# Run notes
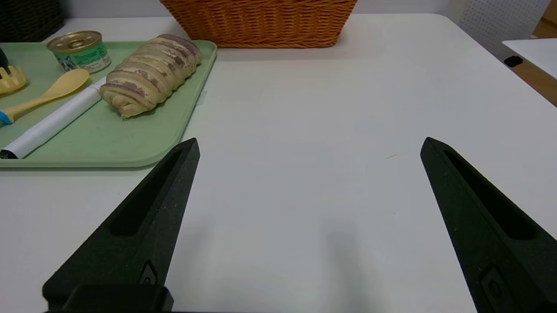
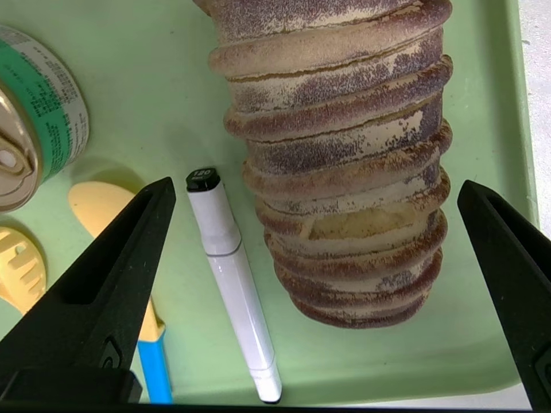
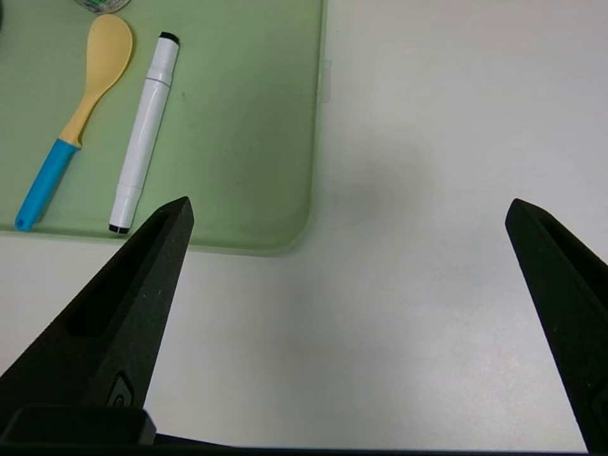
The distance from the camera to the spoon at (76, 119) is 328 mm.
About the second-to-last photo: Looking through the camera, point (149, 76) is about 152 mm away.
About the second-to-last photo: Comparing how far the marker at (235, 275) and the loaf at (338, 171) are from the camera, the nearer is the loaf.
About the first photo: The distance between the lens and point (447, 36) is 495 mm.
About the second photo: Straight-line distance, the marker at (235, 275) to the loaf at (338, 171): 98 mm.
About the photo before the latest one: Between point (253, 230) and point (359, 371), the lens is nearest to point (253, 230).
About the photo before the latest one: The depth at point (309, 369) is 224 mm.
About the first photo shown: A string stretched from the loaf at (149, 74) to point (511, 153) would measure 364 mm.
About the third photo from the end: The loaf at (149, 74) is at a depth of 313 mm.
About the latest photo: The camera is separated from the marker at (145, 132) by 311 mm.
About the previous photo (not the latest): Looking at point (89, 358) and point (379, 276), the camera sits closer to point (89, 358).
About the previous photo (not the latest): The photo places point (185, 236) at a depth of 193 mm.
